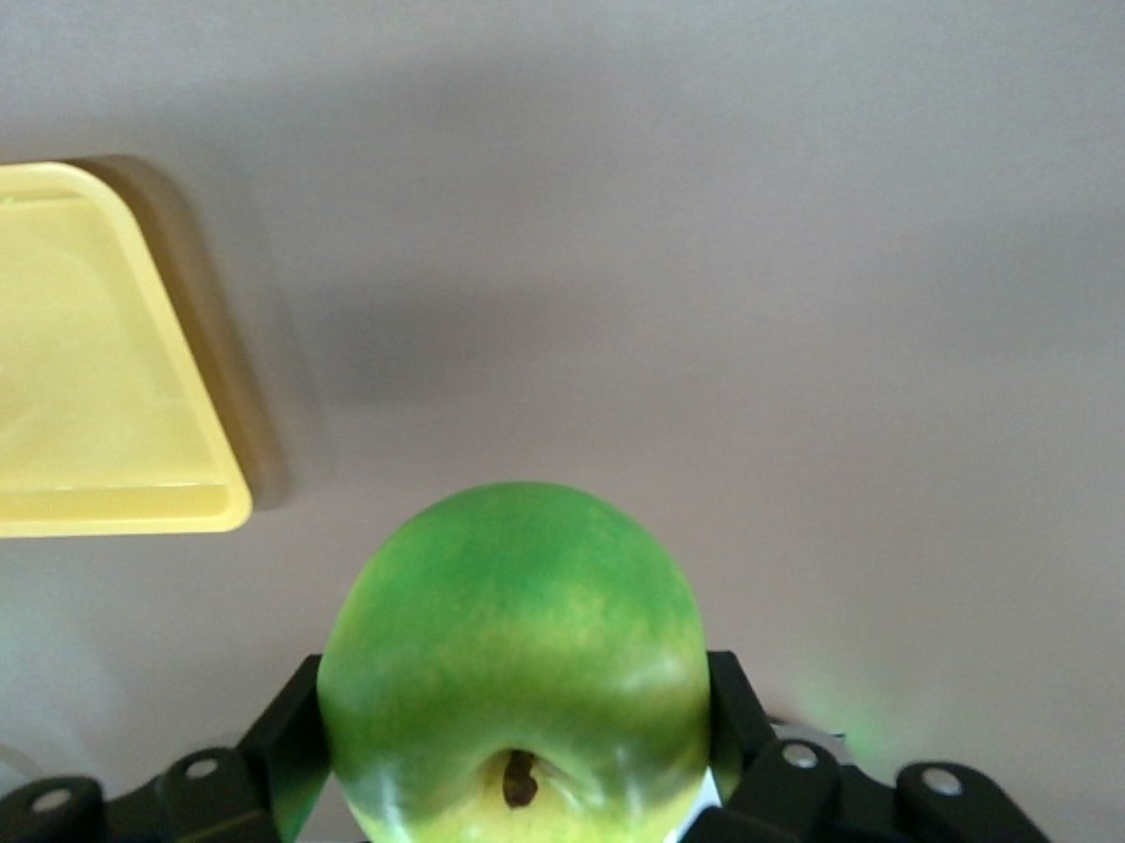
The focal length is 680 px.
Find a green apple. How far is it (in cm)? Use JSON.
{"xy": [514, 689], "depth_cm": 11.5}
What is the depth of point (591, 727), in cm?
11.7
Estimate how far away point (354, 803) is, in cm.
12.7
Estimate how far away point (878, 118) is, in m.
0.35
